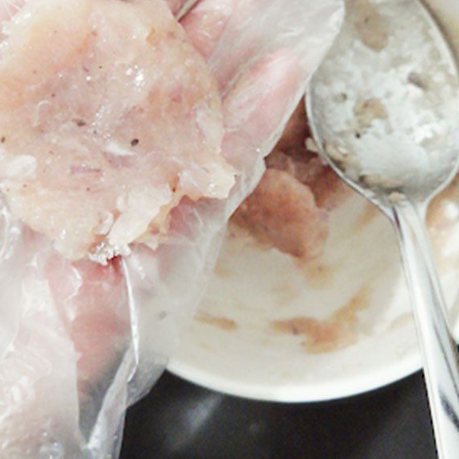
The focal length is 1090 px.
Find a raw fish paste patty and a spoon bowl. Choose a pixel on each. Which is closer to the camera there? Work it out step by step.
Raw fish paste patty: pixel (96, 122), depth ≈ 25.4 cm
Spoon bowl: pixel (389, 97), depth ≈ 30.9 cm
Compare the depths: 25.4 < 30.9
Closer: raw fish paste patty
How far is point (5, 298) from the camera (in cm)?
25.6
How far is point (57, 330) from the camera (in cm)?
25.4
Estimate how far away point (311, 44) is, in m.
0.278
